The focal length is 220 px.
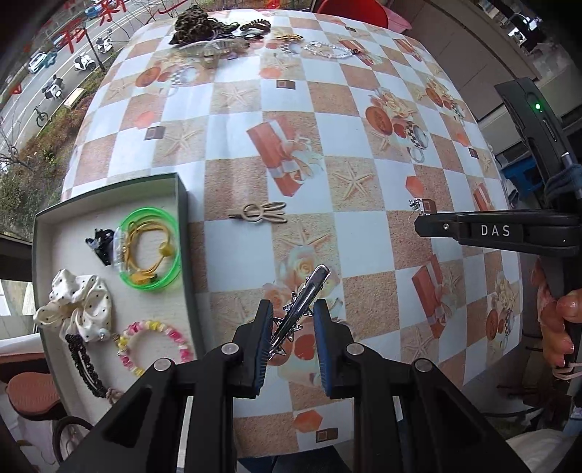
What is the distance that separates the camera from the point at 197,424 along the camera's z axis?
41mm

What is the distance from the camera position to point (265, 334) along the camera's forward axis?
0.295 ft

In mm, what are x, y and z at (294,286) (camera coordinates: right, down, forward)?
(1, 36, 208)

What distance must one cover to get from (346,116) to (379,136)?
5.2cm

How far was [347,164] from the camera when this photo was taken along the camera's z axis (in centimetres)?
23.8

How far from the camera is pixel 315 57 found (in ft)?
0.873

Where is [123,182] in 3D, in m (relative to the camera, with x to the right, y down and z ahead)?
(-0.156, -0.061, 0.156)

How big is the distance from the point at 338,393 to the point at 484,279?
0.344 meters

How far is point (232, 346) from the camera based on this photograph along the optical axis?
0.249 ft

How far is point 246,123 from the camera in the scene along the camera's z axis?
0.739 ft

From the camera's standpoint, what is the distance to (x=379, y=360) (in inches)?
2.69

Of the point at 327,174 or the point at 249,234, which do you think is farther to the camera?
the point at 327,174

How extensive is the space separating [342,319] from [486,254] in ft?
0.906

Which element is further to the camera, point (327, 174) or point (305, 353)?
point (327, 174)

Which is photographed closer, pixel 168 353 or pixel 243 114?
pixel 168 353

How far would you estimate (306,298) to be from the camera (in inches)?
4.86

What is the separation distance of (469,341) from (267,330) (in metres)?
0.324
